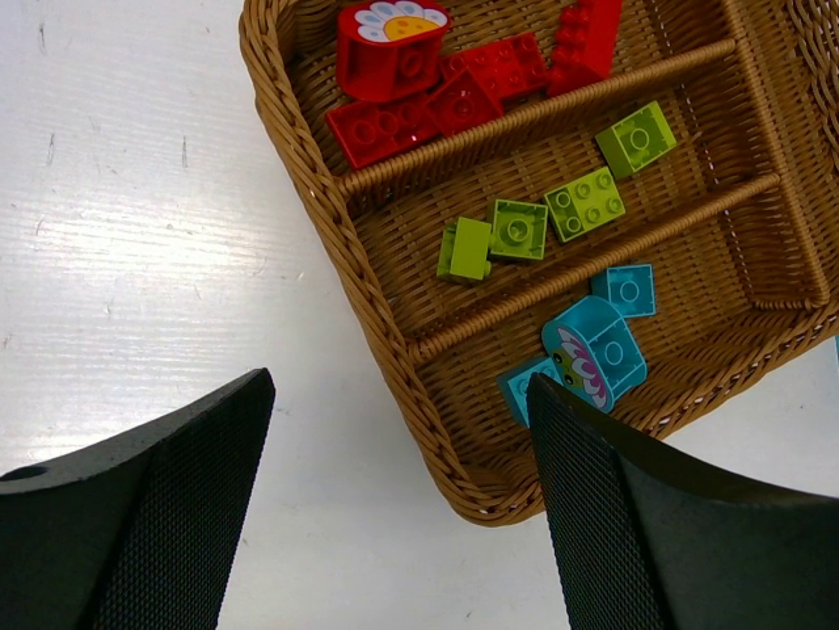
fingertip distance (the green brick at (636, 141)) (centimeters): 25.7
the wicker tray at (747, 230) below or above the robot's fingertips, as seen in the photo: above
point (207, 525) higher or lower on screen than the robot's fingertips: lower
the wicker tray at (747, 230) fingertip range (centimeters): 30.9
